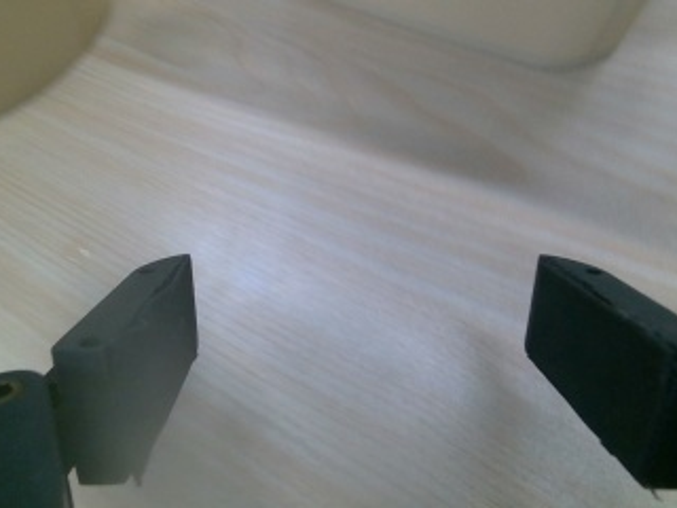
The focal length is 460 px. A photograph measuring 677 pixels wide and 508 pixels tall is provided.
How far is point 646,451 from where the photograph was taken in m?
0.069

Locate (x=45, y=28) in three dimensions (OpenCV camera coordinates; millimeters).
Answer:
(-112, -86, 169)

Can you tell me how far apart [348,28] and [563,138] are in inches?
3.75

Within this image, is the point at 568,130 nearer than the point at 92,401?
No

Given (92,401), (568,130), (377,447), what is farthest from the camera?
(568,130)

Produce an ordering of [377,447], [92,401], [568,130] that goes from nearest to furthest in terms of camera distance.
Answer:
[92,401] → [377,447] → [568,130]

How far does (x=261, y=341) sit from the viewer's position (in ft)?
0.424

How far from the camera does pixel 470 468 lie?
11.4 cm

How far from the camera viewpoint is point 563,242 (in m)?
0.142

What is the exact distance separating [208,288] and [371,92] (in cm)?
9.5

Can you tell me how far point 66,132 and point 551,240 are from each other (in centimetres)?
17.3

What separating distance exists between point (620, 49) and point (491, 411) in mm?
150

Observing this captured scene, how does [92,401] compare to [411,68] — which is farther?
[411,68]

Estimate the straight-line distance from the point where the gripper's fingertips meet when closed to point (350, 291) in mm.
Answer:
24

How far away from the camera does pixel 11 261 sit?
0.143 meters

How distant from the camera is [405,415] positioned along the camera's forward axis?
0.120 m

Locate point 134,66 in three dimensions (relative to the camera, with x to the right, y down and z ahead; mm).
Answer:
(-83, -76, 182)

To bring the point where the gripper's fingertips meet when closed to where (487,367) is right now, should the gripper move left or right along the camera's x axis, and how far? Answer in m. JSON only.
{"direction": "right", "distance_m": 0.036}

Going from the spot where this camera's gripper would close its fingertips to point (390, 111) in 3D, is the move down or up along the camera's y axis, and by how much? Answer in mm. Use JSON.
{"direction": "up", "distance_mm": 58}

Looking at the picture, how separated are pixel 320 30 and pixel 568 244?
12.7cm

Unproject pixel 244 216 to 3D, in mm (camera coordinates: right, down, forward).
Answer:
(-31, -12, 148)

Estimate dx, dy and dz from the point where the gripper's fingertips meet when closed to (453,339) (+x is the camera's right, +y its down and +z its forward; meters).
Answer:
(0.027, 0.017, 0.016)

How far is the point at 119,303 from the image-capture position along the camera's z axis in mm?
74

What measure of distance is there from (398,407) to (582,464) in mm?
46

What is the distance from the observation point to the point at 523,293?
13.5cm

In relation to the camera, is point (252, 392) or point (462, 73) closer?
point (252, 392)

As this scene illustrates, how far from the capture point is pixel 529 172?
154 millimetres
